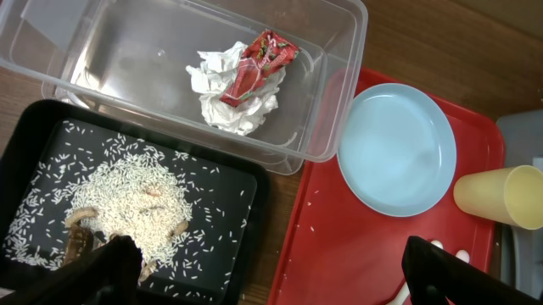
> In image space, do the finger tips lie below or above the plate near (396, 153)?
In the picture, the finger tips are below the plate near (396, 153).
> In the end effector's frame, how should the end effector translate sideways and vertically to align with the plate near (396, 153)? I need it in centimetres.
To center the plate near (396, 153) on the tool axis, the gripper moves 18.0 centimetres to the right and 10.2 centimetres down.
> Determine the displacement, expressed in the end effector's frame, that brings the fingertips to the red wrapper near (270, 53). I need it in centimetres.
Move the gripper 0.2 centimetres to the left, 3.2 centimetres up and 30.1 centimetres forward.
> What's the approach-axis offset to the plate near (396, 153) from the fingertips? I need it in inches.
That'd be 11.2 inches.
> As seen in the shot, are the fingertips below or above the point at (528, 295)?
The fingertips appear above the point at (528, 295) in the shot.
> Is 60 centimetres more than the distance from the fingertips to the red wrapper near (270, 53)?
Yes
